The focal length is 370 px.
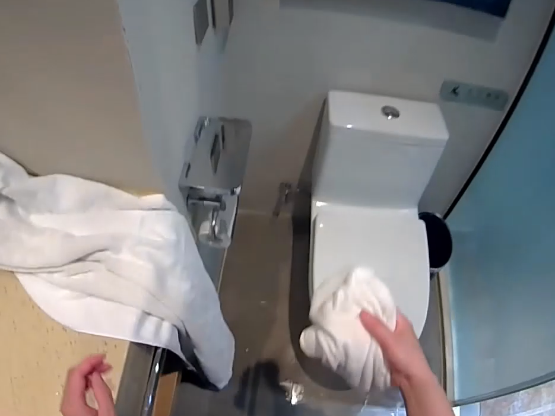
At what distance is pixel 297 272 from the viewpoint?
148.2 centimetres

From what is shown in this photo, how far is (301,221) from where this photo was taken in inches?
61.69

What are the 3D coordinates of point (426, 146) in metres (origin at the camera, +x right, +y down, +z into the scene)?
(0.445, -0.173, 1.010)

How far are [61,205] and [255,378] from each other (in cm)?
95.3

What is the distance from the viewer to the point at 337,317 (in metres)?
0.454

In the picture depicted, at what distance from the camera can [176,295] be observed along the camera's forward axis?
24.38 inches

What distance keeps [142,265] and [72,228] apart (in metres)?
0.155

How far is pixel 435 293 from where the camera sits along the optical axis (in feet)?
4.781

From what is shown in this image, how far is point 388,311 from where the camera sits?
17.69 inches

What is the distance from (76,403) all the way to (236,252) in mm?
1153

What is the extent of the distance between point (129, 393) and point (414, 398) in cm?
46.8

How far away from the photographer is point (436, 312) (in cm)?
139.6

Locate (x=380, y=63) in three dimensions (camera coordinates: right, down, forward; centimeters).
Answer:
(30.2, -40.3, 95.4)

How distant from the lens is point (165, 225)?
2.060 feet

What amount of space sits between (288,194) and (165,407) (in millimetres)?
934

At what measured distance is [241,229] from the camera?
58.01 inches

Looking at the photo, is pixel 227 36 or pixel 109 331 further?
pixel 227 36

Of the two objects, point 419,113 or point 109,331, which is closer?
point 109,331

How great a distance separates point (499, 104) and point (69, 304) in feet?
4.270

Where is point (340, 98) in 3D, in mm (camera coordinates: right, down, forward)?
(180, -304, 988)
